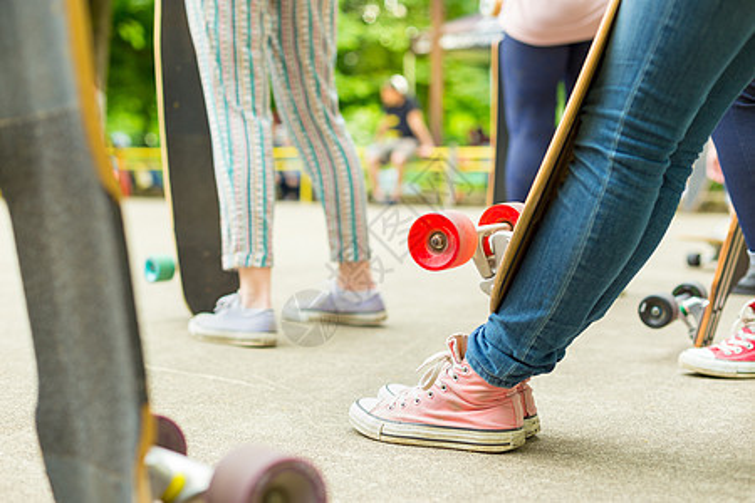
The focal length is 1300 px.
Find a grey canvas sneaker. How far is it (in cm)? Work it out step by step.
Pixel: (336, 307)
Edge pixels: (284, 307), (385, 307)
Apparent size = 385 - 284 = 101 px
Real size: about 21.6 cm
Distance from the camera = focal length * real size / apparent size = 1300 * 21.6 / 101 = 278.0 cm
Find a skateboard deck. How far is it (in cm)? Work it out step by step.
Pixel: (497, 131)
Edge pixels: (497, 41), (497, 202)
Apparent size = 202 - 41 = 161 px
Real size: about 45.0 cm
Distance from the camera = focal length * real size / apparent size = 1300 * 45.0 / 161 = 363.4 cm
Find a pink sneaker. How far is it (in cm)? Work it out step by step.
Pixel: (445, 409)
Edge pixels: (349, 409), (522, 408)
Apparent size = sqrt((522 - 349)^2 + (409 - 408)^2) = 173 px
Real size: about 25.4 cm
Distance from the camera = focal length * real size / apparent size = 1300 * 25.4 / 173 = 190.9 cm
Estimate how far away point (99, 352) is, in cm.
142.9
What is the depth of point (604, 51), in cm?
169.9
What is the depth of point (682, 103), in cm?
167.3
